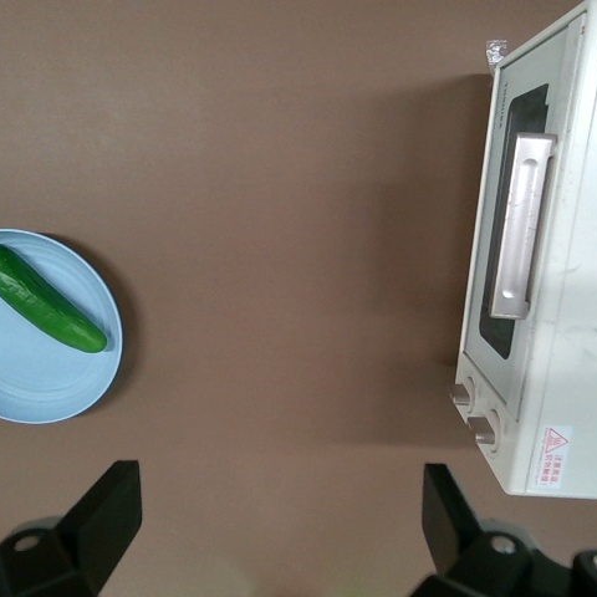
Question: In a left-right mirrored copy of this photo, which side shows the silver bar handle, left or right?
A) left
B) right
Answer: A

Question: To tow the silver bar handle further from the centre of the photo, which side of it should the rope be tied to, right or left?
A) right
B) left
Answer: A

